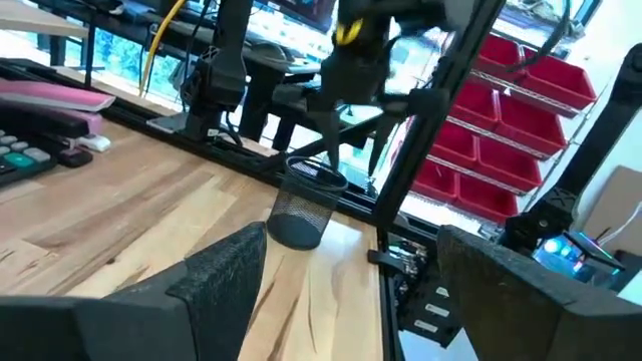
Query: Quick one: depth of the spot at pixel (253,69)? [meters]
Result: Close to 0.896 m.
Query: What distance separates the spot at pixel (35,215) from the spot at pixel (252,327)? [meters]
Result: Just about 0.248 m.
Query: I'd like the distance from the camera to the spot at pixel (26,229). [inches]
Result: About 12.0 in from the camera.
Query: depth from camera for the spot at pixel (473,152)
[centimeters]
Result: 231.7 cm, roughly.
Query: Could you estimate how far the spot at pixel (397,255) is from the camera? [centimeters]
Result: Roughly 56.6 cm from the viewpoint.
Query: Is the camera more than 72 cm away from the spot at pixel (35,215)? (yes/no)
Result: No.
